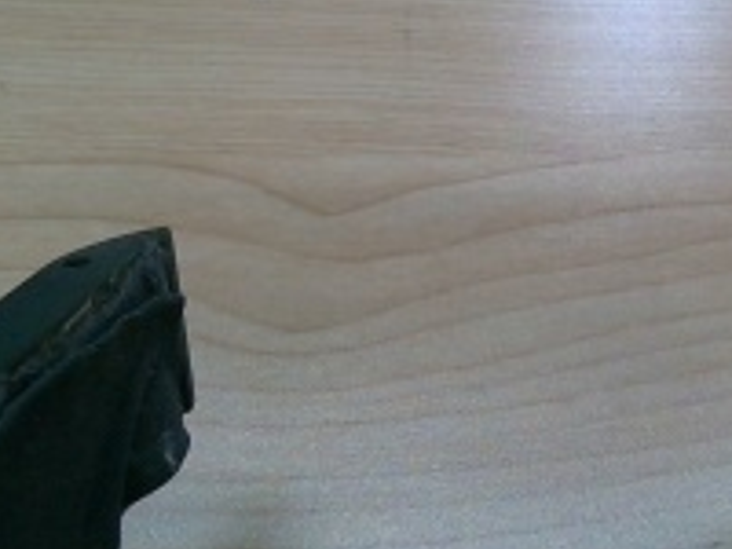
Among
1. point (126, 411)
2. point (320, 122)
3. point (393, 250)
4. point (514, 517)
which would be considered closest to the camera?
point (126, 411)

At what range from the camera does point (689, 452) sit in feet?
0.38

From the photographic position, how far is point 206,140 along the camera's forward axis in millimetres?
160

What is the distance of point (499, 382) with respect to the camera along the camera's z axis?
12.5 centimetres

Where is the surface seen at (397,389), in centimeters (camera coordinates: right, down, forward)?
(0.5, 1.8, 12.6)

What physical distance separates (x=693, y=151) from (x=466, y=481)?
83 mm

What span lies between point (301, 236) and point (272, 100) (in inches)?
1.45

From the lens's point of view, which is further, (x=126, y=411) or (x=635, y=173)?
(x=635, y=173)

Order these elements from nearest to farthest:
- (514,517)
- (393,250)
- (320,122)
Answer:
(514,517) → (393,250) → (320,122)

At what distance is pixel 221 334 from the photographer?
134 mm

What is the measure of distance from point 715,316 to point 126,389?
9.5 centimetres

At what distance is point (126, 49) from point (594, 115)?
0.330 ft

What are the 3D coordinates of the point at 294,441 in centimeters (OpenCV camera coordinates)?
(-1.0, 2.5, 12.2)

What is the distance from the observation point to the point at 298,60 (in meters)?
0.17

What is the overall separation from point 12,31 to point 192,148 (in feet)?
0.18

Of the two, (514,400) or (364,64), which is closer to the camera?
(514,400)

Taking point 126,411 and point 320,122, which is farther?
point 320,122

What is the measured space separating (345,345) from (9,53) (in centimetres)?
10.3

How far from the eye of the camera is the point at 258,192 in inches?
5.98

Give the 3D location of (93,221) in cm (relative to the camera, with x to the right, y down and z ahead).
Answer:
(-4.7, -1.0, 15.0)

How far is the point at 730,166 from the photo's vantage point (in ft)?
0.49

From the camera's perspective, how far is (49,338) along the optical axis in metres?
0.07

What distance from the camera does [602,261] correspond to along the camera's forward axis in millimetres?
138
